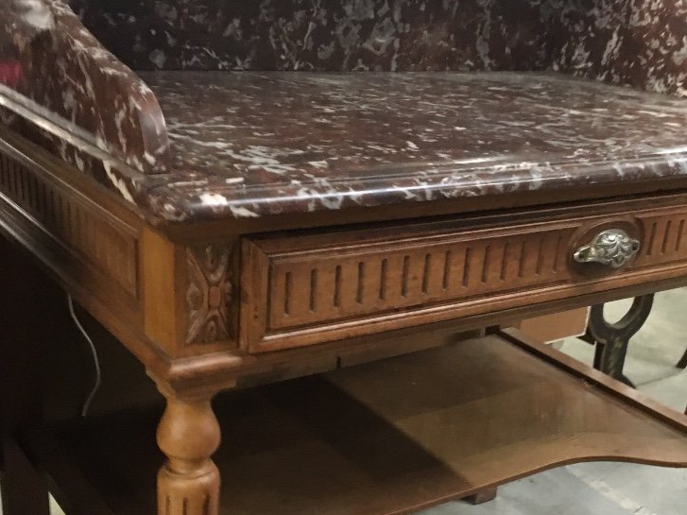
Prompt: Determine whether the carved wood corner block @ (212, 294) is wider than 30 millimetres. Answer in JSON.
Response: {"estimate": true}

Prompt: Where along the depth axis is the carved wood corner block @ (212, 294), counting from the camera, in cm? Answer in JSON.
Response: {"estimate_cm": 129.0}

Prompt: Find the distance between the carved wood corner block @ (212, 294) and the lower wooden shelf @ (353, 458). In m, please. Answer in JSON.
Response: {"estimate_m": 0.521}

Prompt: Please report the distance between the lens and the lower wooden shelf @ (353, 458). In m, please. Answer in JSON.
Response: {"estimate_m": 1.766}

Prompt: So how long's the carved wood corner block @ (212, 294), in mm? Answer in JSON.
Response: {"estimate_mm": 91}

